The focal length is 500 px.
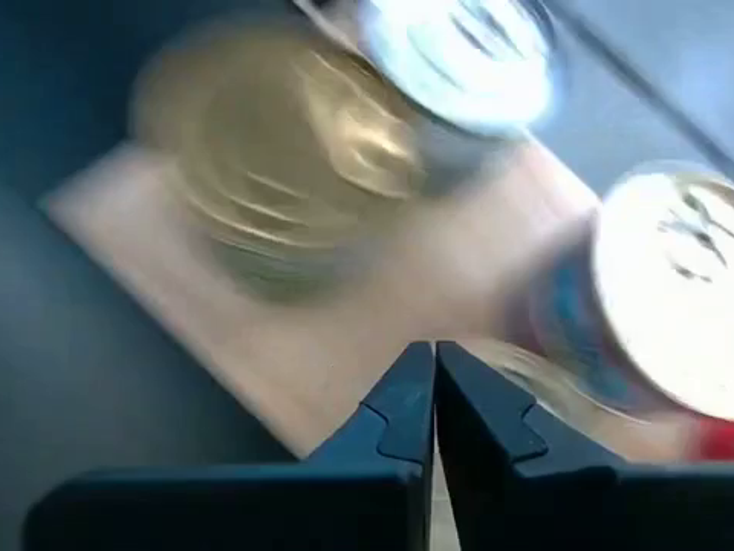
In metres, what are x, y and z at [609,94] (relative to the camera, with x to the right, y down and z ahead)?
(0.154, -0.115, 0.308)

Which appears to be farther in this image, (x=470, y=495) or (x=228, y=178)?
(x=228, y=178)

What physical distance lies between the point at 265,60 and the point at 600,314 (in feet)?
0.598

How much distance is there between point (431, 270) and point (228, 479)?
0.191 m

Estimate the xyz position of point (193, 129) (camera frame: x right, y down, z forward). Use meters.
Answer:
(-0.074, -0.063, 0.217)

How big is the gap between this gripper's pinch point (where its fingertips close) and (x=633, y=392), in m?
0.083

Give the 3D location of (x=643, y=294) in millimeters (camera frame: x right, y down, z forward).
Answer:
(83, 6, 146)

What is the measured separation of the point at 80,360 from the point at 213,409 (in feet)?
0.201

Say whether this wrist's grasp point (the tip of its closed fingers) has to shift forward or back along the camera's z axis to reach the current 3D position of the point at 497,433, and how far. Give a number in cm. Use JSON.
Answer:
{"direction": "back", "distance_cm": 4.4}

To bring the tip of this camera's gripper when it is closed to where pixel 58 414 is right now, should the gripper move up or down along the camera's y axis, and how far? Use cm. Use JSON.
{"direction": "down", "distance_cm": 4.1}

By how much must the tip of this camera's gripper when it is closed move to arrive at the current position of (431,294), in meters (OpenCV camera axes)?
(0.013, -0.011, 0.110)

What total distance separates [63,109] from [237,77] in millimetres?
93

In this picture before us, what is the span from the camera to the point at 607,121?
0.977ft

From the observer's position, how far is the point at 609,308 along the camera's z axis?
144mm

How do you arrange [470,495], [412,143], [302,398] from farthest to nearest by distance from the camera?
[412,143] → [302,398] → [470,495]

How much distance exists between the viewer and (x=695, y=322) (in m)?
0.145

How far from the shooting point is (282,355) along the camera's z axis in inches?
7.91

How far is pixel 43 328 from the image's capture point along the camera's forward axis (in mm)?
227

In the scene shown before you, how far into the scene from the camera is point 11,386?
0.219 meters

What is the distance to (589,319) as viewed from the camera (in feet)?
0.507

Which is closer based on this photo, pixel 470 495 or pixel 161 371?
pixel 470 495

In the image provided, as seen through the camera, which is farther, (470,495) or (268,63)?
(268,63)

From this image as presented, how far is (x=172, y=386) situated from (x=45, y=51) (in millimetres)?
180

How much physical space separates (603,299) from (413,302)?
0.286 ft

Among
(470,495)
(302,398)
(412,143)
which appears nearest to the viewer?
(470,495)

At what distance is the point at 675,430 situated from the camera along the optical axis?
22.5 cm

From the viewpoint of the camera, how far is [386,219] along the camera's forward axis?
0.224 metres
